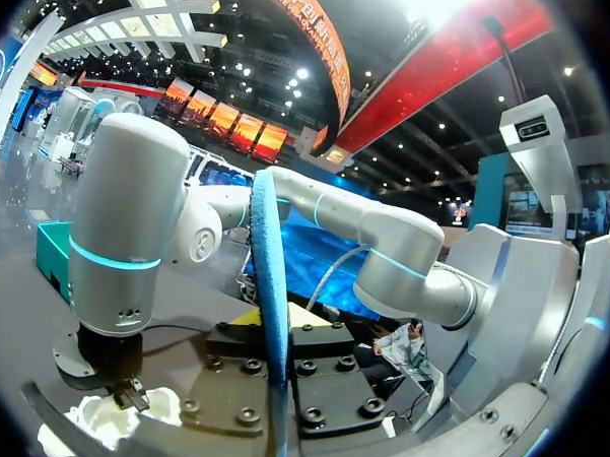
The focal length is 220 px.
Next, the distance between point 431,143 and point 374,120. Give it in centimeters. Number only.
230
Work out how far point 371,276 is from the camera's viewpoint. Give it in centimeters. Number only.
34
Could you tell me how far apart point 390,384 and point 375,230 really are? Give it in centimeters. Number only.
168
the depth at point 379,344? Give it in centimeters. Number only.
164
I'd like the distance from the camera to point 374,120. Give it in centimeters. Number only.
463
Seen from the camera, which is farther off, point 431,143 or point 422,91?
point 431,143
